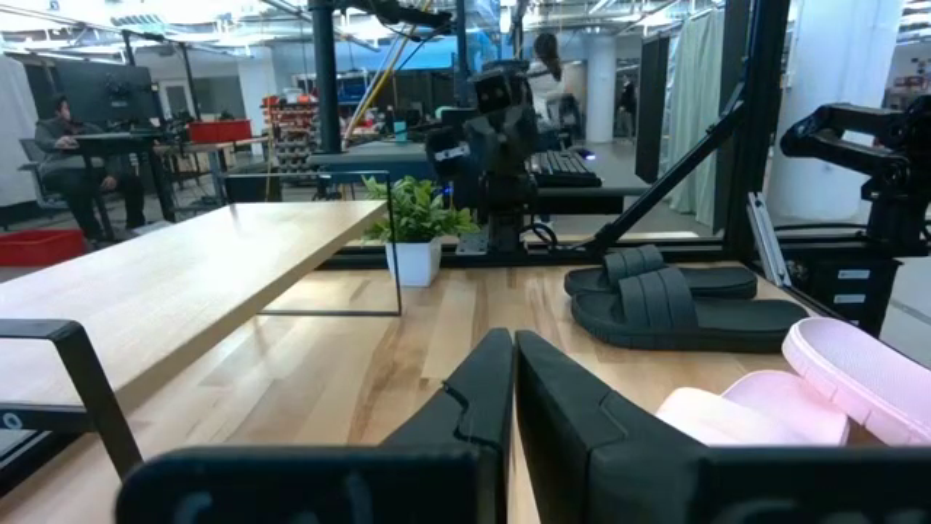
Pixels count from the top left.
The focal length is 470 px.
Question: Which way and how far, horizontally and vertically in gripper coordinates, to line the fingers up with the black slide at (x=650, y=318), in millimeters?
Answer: Move 179 mm right and 163 mm down.

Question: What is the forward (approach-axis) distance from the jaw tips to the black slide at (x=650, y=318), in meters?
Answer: Looks like 0.350 m.

